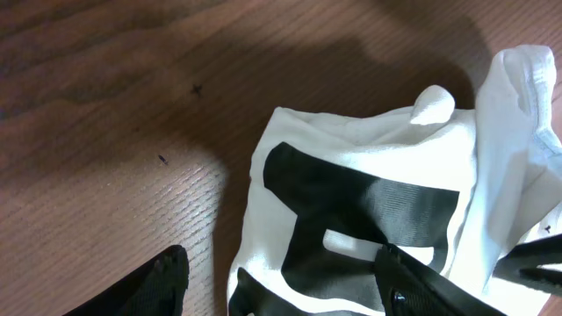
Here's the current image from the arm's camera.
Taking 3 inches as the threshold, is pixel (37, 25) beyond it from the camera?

yes

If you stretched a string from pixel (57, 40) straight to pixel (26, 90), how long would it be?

approx. 1.0 inches

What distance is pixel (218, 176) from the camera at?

approx. 5.9 inches

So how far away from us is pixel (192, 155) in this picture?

approx. 5.6 inches

